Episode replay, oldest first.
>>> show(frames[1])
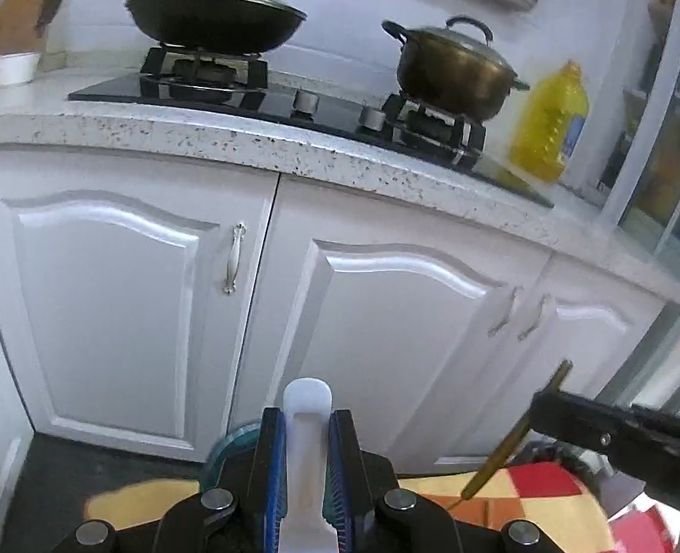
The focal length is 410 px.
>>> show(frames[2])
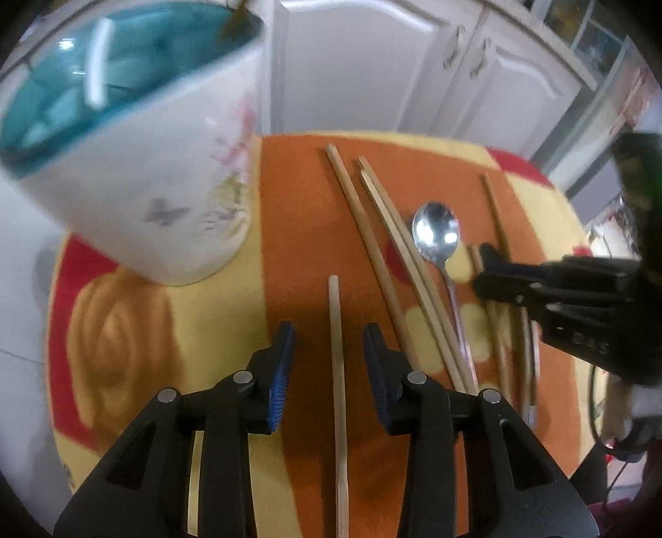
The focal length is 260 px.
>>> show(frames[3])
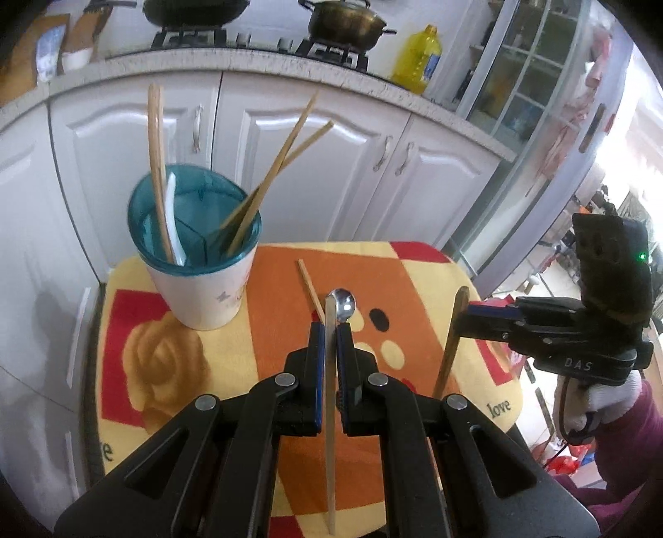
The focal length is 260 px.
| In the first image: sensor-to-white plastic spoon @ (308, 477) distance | 4.4 inches |
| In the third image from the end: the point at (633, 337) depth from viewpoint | 30.6 inches |
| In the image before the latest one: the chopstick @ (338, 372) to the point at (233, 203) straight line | 3.9 inches |
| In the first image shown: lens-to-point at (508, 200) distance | 21.7 inches |
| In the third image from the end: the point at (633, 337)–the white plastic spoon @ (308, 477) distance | 38.6 inches |
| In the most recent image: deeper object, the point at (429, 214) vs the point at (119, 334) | The point at (429, 214) |
